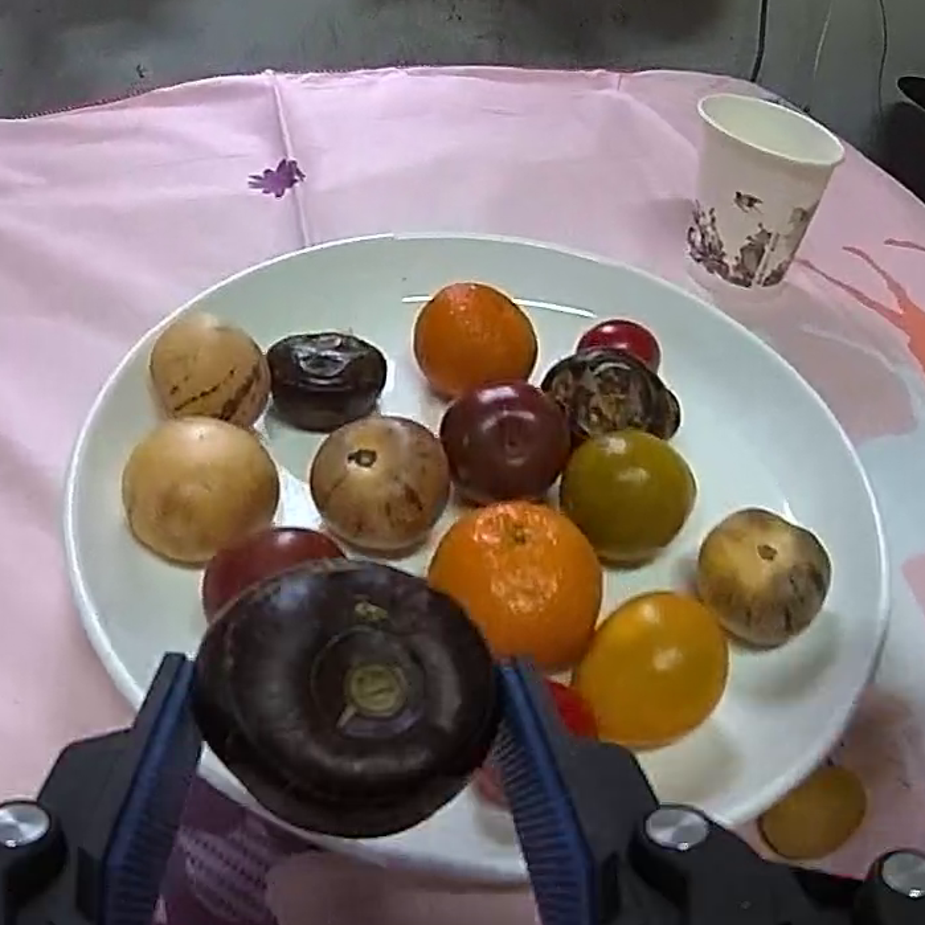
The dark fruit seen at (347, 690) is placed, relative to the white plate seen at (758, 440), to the left in this shot.
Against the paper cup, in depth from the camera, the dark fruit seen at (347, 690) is closer.
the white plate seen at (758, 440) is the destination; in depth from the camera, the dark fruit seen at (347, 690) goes farther
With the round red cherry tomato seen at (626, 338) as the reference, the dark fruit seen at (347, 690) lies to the left in the picture.
